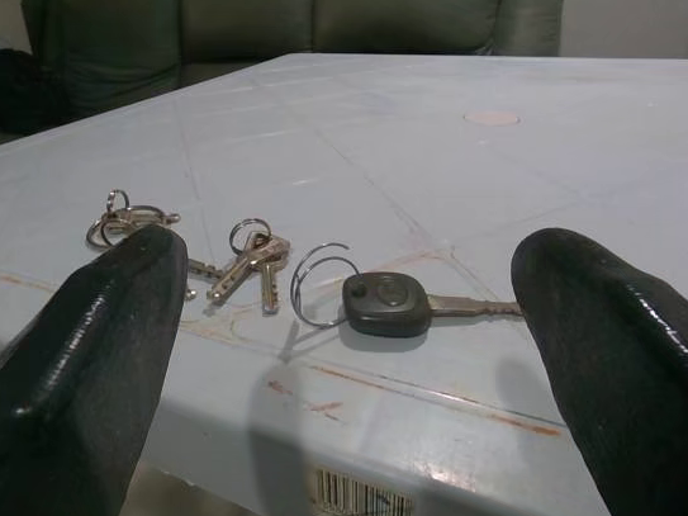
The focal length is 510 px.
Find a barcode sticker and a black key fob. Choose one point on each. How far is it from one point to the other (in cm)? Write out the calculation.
Barcode sticker: at (347, 506), depth ≈ 14.7 cm
Black key fob: at (384, 303), depth ≈ 19.1 cm
Gap in the image plane ≈ 5.5 cm
Depth gap = 19.1 − 14.7 = 4.4 cm
Total distance = √(gap in the image plane² + depth gap²) = √(5.5² + 4.4²) = 7.0 cm
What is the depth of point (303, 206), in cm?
29.4
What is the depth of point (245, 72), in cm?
72.0
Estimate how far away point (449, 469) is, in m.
0.139
